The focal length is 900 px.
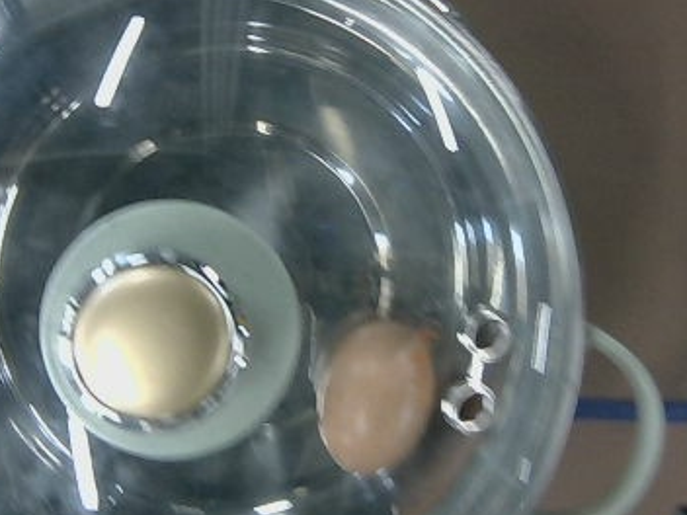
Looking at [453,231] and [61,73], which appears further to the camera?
[453,231]

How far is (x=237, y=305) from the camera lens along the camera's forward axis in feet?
0.748

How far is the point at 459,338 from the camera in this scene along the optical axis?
0.332 m

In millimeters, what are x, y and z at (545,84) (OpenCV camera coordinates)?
(90, -77, 400)

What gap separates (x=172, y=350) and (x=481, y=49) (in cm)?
13.2

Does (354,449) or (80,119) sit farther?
(80,119)

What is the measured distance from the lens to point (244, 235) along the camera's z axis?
236 millimetres

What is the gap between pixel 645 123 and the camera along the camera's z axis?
0.401m

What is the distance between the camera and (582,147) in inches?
15.83

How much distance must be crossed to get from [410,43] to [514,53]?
126 millimetres

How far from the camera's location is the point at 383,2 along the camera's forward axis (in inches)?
11.04

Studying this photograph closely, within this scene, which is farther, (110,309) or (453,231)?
(453,231)

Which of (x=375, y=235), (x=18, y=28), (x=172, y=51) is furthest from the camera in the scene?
(x=375, y=235)

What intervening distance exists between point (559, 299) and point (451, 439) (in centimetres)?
6.5

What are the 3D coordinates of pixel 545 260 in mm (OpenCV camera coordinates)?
(64, 1, 286)

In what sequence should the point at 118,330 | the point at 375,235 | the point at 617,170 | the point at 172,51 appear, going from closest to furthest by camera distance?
1. the point at 118,330
2. the point at 172,51
3. the point at 375,235
4. the point at 617,170

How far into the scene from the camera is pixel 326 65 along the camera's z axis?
32.8 centimetres

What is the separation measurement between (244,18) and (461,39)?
0.082m

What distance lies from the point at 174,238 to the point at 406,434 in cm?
11.7

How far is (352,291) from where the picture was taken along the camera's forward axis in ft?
1.196

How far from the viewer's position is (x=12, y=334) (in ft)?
1.091

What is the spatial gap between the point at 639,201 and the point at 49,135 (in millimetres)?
252

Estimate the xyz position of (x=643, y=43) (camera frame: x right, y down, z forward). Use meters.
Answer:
(0.133, -0.095, 0.398)
